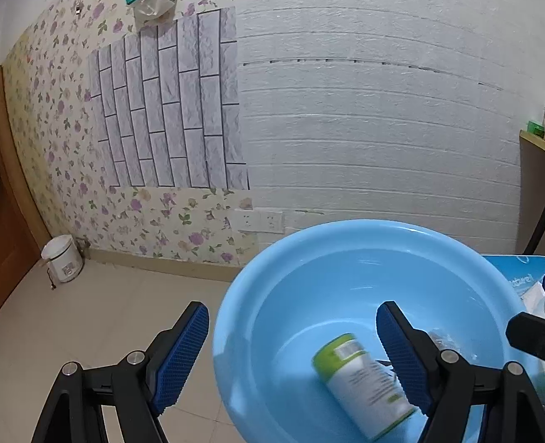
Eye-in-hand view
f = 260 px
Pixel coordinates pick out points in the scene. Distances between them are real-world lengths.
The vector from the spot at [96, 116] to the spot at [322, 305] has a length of 1077 mm.
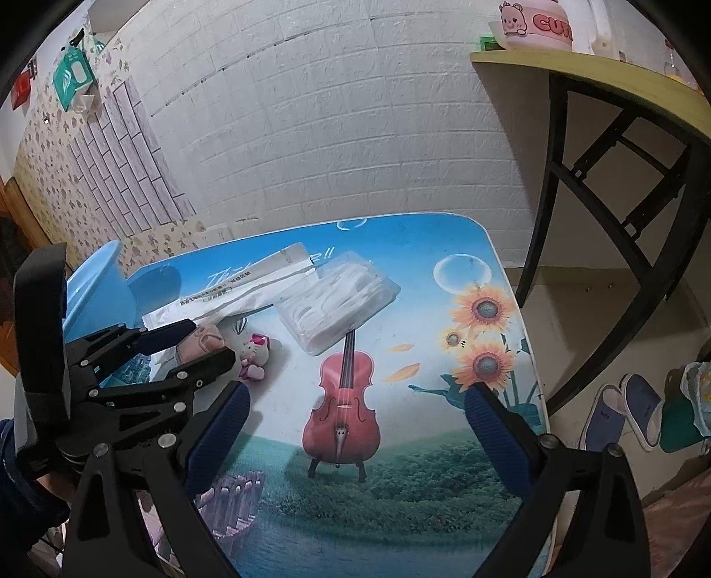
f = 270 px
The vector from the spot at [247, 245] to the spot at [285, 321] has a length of 168 mm.
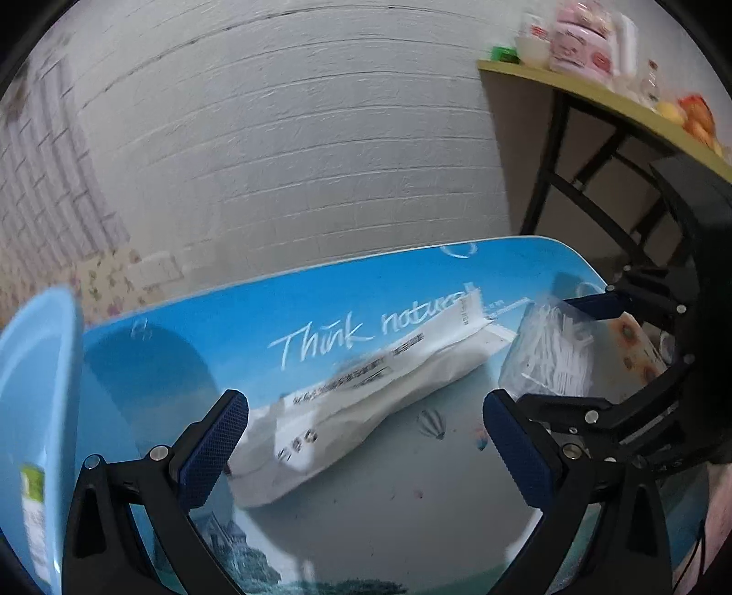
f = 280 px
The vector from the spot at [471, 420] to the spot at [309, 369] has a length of 100 mm.
